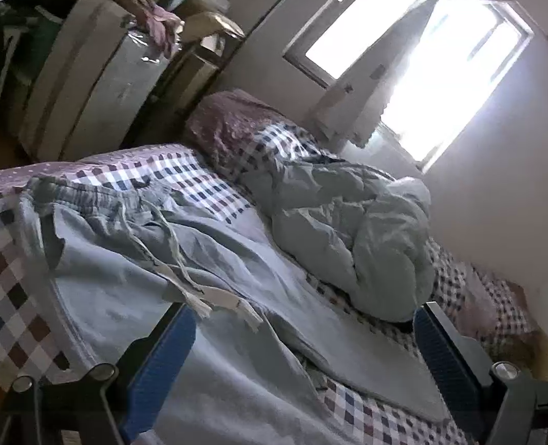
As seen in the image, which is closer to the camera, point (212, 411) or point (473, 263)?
point (212, 411)

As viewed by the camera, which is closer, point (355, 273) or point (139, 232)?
point (139, 232)

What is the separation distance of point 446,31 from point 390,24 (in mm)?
391

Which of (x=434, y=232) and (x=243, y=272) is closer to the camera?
(x=243, y=272)

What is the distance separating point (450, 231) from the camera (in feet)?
4.992

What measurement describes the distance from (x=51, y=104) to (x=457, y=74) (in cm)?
194.3

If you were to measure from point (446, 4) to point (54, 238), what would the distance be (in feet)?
6.263

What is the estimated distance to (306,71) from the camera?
4.872ft

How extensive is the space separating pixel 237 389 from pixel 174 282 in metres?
0.170

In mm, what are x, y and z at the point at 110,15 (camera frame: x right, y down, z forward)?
(-549, -664, 763)

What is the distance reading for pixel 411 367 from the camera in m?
0.772

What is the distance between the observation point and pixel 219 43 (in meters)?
1.292

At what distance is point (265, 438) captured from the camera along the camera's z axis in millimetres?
338

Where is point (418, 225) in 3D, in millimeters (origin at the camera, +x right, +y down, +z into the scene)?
(432, 10, 880)

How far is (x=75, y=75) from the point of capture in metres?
0.847

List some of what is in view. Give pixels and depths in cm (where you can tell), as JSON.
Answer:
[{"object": "bright window", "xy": [415, 55]}, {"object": "crumpled grey-green duvet", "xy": [359, 234], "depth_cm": 91.1}, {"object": "wrapped panel", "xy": [102, 80], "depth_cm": 86.9}]

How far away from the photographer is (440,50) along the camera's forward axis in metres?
1.378

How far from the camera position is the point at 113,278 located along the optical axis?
0.363 meters
